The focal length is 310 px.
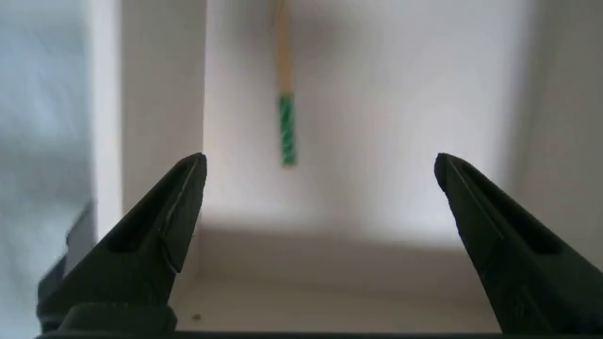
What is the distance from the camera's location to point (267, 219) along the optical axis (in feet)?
1.095

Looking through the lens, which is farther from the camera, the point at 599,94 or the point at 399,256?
the point at 399,256

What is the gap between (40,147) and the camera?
734 millimetres

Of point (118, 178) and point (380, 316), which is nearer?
point (118, 178)

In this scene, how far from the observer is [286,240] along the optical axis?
13.19 inches

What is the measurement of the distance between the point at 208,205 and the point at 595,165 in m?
0.337

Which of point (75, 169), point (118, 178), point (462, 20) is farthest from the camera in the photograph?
point (75, 169)

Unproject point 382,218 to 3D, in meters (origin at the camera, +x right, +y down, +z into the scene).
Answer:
(0.088, 0.053, 0.322)

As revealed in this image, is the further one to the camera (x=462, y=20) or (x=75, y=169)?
(x=75, y=169)

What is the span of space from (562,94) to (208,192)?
33.8 cm

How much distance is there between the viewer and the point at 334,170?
0.321 meters

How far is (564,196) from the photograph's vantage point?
0.245 m

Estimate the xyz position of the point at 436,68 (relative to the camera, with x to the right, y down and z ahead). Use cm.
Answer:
(13.5, -9.8, 29.9)

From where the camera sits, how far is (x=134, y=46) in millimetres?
213

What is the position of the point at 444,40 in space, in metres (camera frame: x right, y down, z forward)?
(0.140, -0.124, 0.294)

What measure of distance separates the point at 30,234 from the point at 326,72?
0.931 m

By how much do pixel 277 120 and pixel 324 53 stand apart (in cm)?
8.2

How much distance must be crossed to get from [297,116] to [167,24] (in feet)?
0.465

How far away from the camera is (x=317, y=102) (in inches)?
12.47

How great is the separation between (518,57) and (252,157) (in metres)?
0.277

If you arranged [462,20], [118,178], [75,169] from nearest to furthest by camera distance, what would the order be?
[118,178] < [462,20] < [75,169]

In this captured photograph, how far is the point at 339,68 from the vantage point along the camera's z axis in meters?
0.310

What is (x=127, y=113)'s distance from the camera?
0.214 meters
